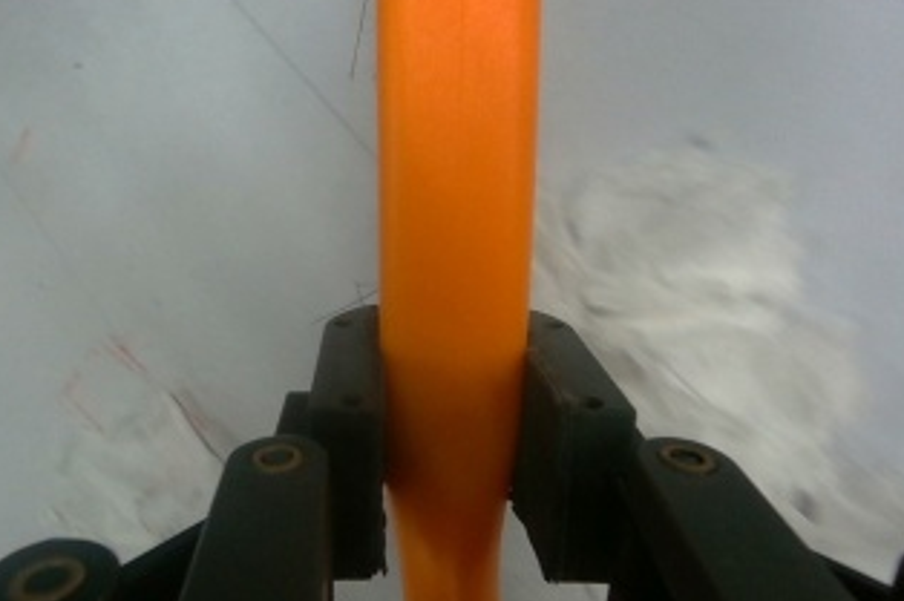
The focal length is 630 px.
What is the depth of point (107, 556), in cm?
6.0
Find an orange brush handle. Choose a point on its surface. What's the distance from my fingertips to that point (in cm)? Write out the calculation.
Where the fingertips would meet: at (437, 360), depth ≈ 11.2 cm
Orange brush handle: at (459, 27), depth ≈ 7.9 cm
Ahead = object depth - fingertip depth = 7.9 - 11.2 = -3.3 cm
Right of the fingertips ≈ 0.0 cm
Down from the fingertips ≈ -4.4 cm
Straight-line distance = sqrt(ahead^2 + right^2 + down^2) = sqrt((-3.3)^2 + 0.0^2 + (-4.4)^2) = 5.5 cm
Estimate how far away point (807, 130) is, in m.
0.15
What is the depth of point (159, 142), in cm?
18.8
